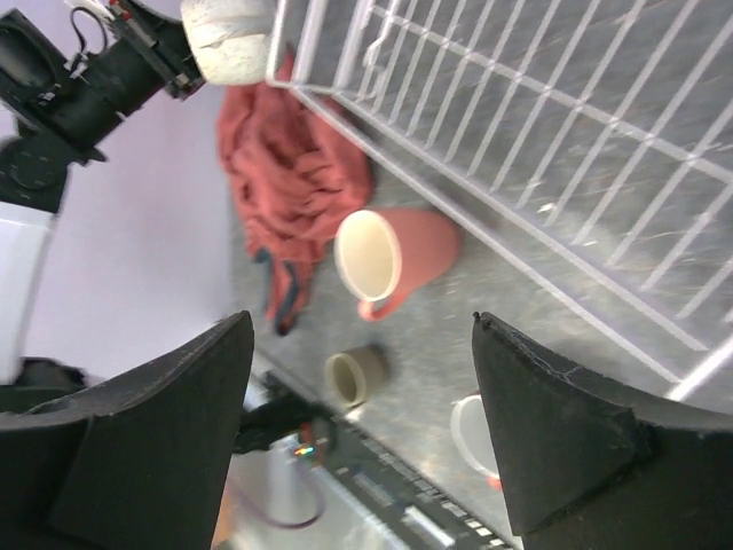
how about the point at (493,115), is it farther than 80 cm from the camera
no
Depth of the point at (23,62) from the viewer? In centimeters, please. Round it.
39 cm
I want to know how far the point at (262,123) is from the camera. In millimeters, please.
563 mm
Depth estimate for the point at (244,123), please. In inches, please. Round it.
28 in
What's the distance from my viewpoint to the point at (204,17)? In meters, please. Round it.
0.41 m
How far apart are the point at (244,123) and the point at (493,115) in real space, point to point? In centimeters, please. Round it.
44 cm
